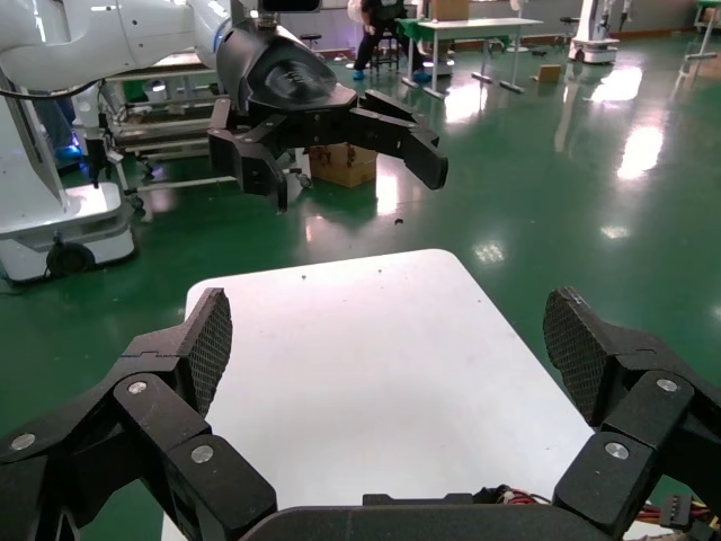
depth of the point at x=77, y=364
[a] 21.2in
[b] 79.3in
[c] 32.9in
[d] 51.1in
b
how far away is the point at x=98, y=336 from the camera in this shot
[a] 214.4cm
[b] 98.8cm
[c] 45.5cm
a
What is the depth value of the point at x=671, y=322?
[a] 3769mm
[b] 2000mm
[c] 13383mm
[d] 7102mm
b
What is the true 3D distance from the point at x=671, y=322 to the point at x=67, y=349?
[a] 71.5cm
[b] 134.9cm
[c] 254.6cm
c
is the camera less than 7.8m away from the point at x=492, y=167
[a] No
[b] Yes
b
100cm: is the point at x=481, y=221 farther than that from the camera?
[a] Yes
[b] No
a
